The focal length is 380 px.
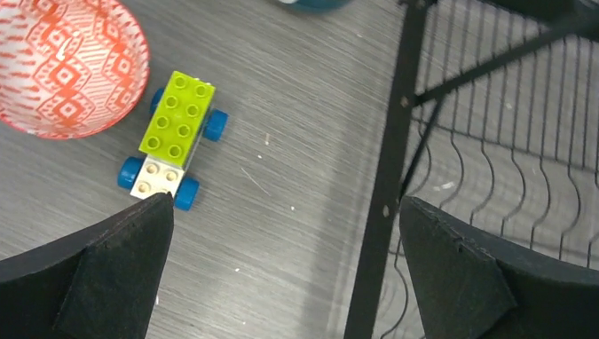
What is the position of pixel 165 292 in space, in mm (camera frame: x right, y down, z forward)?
(-112, 102, 319)

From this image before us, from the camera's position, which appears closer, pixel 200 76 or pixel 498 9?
pixel 200 76

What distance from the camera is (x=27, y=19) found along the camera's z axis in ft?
0.920

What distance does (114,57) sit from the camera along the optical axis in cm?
31.4

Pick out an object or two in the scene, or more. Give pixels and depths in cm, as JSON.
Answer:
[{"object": "toy block car", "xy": [173, 134], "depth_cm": 27.0}]

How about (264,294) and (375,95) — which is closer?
(264,294)

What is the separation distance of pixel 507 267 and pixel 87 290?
0.091 m

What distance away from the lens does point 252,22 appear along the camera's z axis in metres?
0.362

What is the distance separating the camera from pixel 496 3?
15.91 inches

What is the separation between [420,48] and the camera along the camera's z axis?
0.324m

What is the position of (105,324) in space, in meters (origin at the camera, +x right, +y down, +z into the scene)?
(-0.049, 0.039, 0.095)

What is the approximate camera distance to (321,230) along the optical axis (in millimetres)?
356

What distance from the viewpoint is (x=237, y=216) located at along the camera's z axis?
0.340 meters

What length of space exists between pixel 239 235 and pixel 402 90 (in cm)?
19.2

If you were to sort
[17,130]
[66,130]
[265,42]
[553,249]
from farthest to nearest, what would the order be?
[553,249], [265,42], [17,130], [66,130]

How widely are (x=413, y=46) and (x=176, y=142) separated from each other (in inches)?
8.54

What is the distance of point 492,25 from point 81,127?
417 mm

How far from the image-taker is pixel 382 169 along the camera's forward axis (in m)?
0.335
